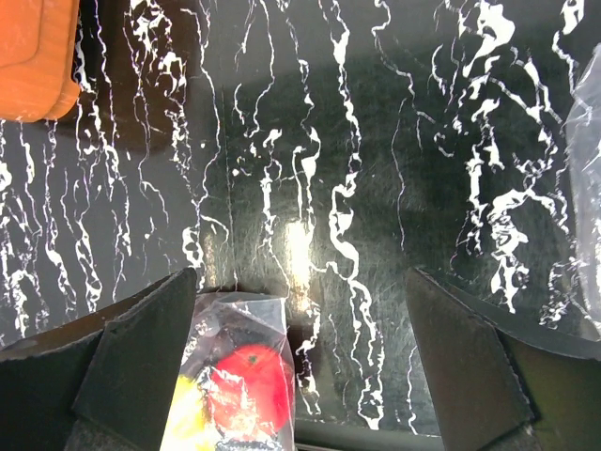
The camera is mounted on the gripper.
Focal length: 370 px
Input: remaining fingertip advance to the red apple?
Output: 1.6 cm
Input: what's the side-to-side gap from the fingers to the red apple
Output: 4.5 cm to the left
